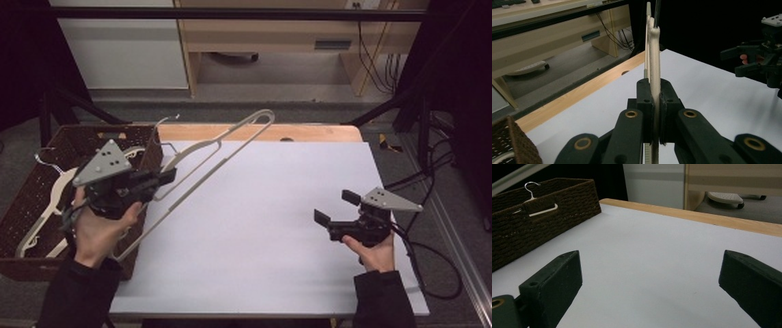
(1) If you stretched a string from the spot at (501, 82) straight to the spot at (599, 56), how long would it be, in cm? Answer in JSON.
Solution: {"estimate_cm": 101.7}
(2) How much distance separates the camera from the spot at (599, 56), in cm? Answer in JSON.
Solution: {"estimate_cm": 194.1}
(3) checking depth order, the spot at (590, 106) or the spot at (713, 151) nearer the camera? Answer in JSON.
Solution: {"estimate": "spot at (713, 151)"}
(4) Would the spot at (674, 116) be more than 20 centimetres from the camera in this shot? Answer in JSON.
Solution: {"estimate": false}
(5) What is the Euclidean distance between the spot at (769, 149) and the spot at (580, 103), in cm? Answer in JSON.
Solution: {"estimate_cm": 48.8}
(6) What's the depth to the spot at (501, 82), in cm? Answer in JSON.
Solution: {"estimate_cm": 134.9}
